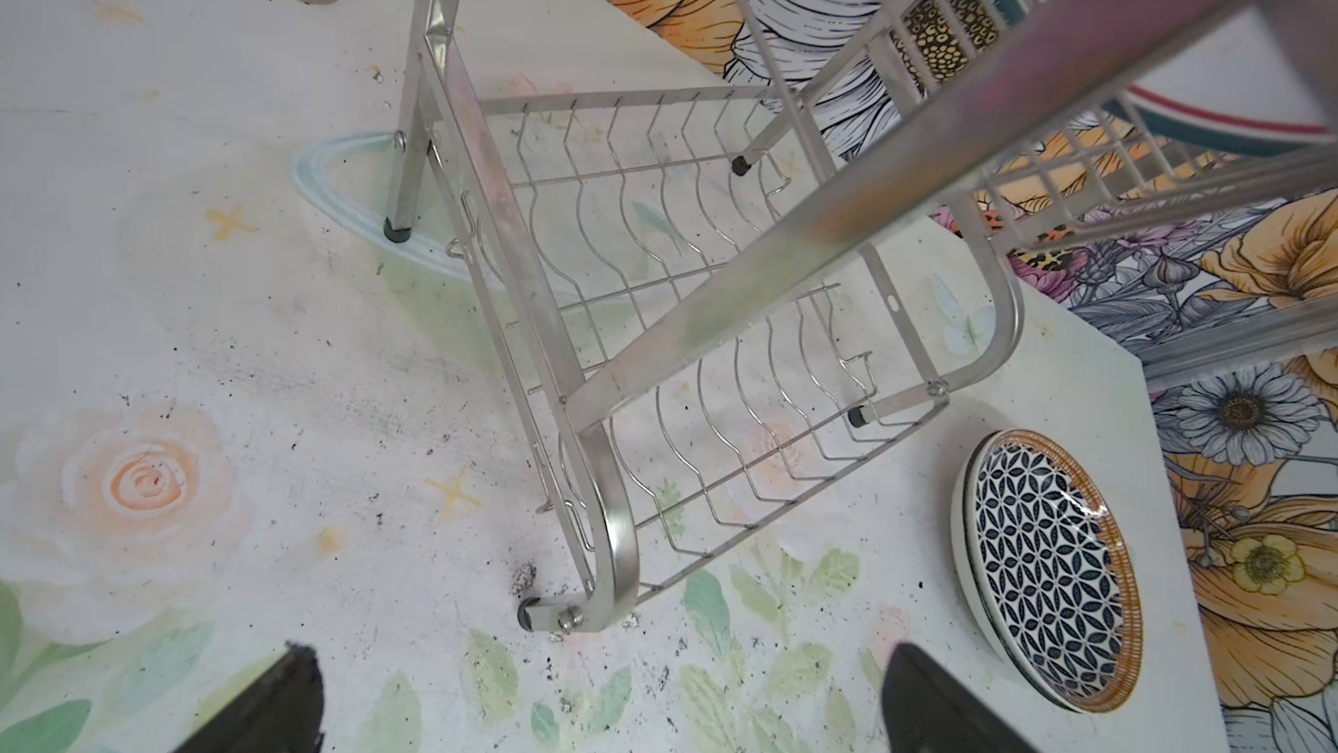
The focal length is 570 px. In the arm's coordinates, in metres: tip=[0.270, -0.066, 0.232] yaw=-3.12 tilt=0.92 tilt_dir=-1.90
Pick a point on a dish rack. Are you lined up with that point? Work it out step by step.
Dish rack: at (607, 176)
Going straight down, the gripper lands at: (424, 629)
Error right in the image ≈ 0.103 m
Error up in the image ≈ 0.296 m
Image right, in the arm's axes = (cos(yaw), sin(yaw)) = (cos(-3.12), sin(-3.12)) = (-1.000, -0.022)
Image up, in the arm's axes = (-sin(yaw), cos(yaw)) = (0.022, -1.000)
Move = error right × image right + error up × image up = 0.103 × (-1.000, -0.022) + 0.296 × (0.022, -1.000) = (-0.096, -0.298) m
Goal = tip + move = (0.270, -0.066) + (-0.096, -0.298) = (0.174, -0.364) m
Length of the move = √((-0.096)² + (-0.298)²) = 0.313 m
Lined up (within 0.02 m)? 0.313 ≥ 0.02, so no
